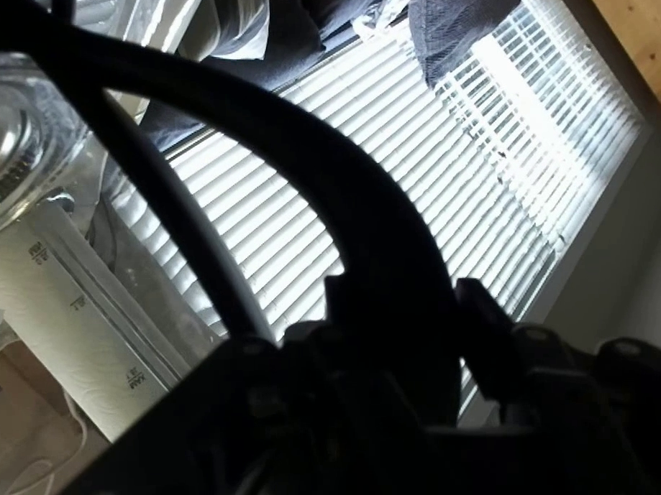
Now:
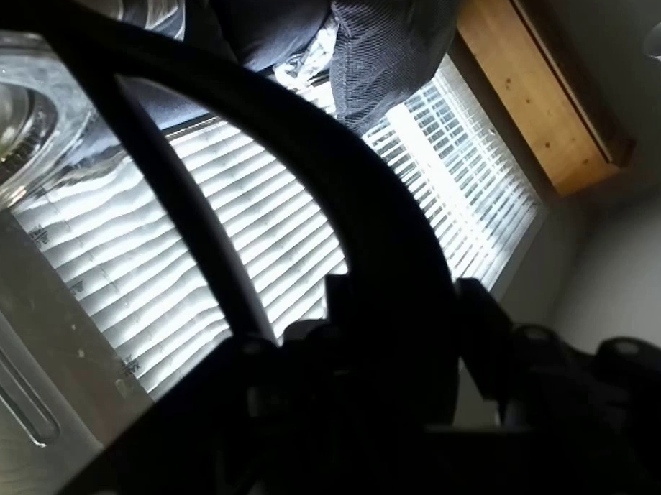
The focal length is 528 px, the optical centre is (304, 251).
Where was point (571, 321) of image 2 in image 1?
out of view
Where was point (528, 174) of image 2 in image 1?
[629, 91]
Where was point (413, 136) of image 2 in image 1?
[500, 63]
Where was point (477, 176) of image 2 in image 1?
[571, 99]
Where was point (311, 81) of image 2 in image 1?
[390, 26]
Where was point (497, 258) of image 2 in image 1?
[592, 189]
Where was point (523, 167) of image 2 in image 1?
[623, 83]
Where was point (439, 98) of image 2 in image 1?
[528, 16]
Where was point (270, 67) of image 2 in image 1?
[348, 22]
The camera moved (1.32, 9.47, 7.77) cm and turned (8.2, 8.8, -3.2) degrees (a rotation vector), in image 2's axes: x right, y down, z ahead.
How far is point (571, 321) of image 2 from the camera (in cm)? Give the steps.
Match in image 1: out of view, so can't triangulate
Estimated depth ≈ 231.4 cm
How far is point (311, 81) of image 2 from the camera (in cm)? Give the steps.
Match in image 1: (390, 26)
Lens distortion: small
Without the rotation = (390, 26) rotated by (-8.2, -8.8, 3.2) degrees = (316, 116)
Disparity in y = 116 - 81 = 35 px
Pixels from centre = 116 - 251 = -135 px
Depth = (focal length · move down - pixels from centre · move ahead) / disparity = (528 · 9.47 - (-135) · 7.77) / 35 = (5000.16 - (-1048.95)) / 35 = 6049.11 / 35 = 172.8 cm
